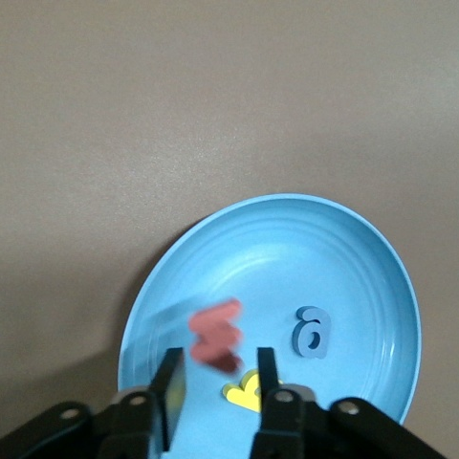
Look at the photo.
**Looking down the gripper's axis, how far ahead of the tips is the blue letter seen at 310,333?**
0.076 m

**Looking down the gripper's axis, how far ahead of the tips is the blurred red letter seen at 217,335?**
0.056 m

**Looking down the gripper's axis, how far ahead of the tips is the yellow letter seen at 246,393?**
0.055 m

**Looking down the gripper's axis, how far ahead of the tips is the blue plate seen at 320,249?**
0.086 m

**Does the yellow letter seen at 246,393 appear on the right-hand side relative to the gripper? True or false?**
true

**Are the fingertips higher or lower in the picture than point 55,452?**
higher

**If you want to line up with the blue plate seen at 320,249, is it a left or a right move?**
right

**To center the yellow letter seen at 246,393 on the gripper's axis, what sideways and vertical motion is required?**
0.012 m to the right; 0.046 m down

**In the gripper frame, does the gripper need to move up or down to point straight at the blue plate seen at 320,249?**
up

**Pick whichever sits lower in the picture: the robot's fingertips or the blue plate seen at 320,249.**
the robot's fingertips

